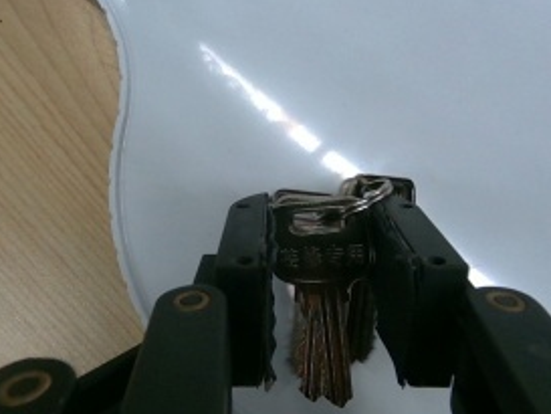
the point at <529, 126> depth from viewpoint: 13 centimetres.
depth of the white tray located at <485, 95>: 13 centimetres.
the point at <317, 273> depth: 10 centimetres.
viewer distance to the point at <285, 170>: 13 centimetres.
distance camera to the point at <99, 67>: 14 centimetres.
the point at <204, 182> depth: 13 centimetres.
